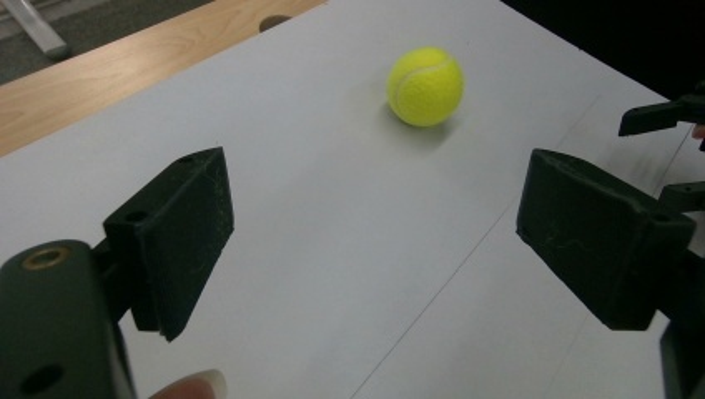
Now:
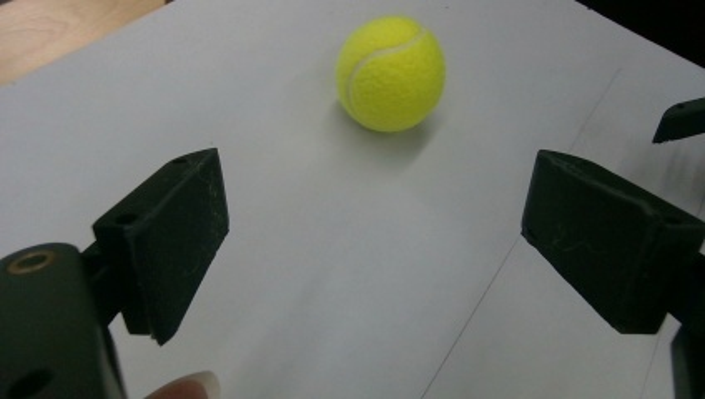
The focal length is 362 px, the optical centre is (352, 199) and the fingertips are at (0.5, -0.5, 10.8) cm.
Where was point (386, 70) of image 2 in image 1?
[424, 81]
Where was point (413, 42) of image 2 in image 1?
[442, 64]
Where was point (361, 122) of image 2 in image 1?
[402, 117]
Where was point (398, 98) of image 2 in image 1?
[430, 101]
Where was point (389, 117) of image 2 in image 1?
[424, 114]
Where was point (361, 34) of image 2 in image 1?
[408, 57]
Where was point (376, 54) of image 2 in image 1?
[417, 70]
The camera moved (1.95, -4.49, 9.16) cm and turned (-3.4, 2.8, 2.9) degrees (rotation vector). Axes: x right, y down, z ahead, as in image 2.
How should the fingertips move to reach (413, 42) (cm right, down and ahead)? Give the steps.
Match in image 1: (442, 64)
Lens distortion: small
With the camera's turn undone = (442, 64) rotated by (3.4, -2.8, -2.9) degrees = (418, 36)
Shift in y = 36 - 42 = -6 px, too small to triangulate
Depth ≈ 19.4 cm
Right of the camera = (x - centre x) · depth / focal length = (413 - 352) · 19.4 / 362 = 3.3 cm
Down from the camera = (y - centre y) · depth / focal length = (42 - 199) · 19.4 / 362 = -8.4 cm
From the fingertips = (right, down, depth) - fingertips = (3.3, -8.4, 19.4) - (0.5, -0.5, 10.8) = (2.8, -7.9, 8.6) cm
Between the fingers? no
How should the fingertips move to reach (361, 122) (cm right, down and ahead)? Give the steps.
Match in image 1: (402, 117)
Lens distortion: small
With the camera's turn undone = (402, 117) rotated by (3.4, -2.8, -2.9) degrees = (380, 93)
Shift in y = 93 - 122 = -29 px
Pixels from centre = 93 - 199 = -106 px
Depth = (focal length · move down - pixels from centre · move ahead) / shift = (362 · (-4.49) - (-106) · 9.16) / (-29) = (-1625.38 - (-970.96)) / (-29) = -654.42 / (-29) = 22.6 cm
Right of the camera = (x - centre x) · depth / focal length = (361 - 352) · 22.6 / 362 = 0.6 cm
Down from the camera = (y - centre y) · depth / focal length = (122 - 199) · 22.6 / 362 = -4.8 cm
From the fingertips = (right, down, depth) - fingertips = (0.6, -4.8, 22.6) - (0.5, -0.5, 10.8) = (0.1, -4.3, 11.8) cm
Between the fingers? no
